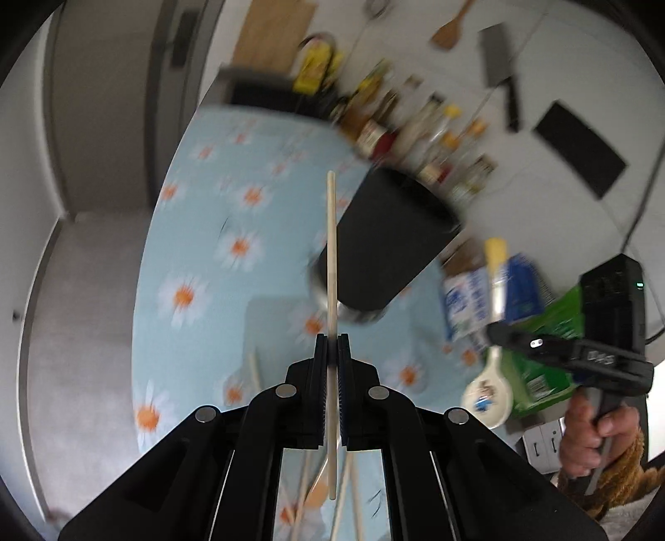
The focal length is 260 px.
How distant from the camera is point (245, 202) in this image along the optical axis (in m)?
0.360

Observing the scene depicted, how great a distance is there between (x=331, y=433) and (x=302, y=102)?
44.77 inches

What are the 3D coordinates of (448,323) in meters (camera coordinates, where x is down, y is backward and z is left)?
(0.071, -0.372, -0.181)

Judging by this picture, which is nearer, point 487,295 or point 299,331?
point 299,331

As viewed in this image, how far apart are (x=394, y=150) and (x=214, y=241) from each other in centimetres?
46.1

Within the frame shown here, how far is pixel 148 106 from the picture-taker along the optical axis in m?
0.735

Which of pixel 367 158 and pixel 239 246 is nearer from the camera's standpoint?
pixel 239 246

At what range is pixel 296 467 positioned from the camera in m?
0.191

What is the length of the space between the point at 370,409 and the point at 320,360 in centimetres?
3.3

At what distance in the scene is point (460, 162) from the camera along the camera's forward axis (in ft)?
1.301

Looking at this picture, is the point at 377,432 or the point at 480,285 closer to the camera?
the point at 377,432

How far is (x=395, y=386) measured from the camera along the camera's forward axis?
0.282 m

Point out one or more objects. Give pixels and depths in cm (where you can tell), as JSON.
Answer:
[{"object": "single wooden chopstick", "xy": [331, 258], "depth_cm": 14.4}, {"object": "black utensil cup", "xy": [390, 241], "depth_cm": 21.7}, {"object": "green package", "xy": [542, 380], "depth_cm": 26.6}, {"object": "wall", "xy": [535, 76]}]

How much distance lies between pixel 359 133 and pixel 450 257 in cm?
42.8

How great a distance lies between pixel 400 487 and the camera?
43mm

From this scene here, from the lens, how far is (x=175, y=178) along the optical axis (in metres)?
0.334

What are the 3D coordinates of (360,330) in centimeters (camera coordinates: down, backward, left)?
(6.4, -31.1, -3.3)

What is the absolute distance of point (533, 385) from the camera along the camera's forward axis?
276 mm
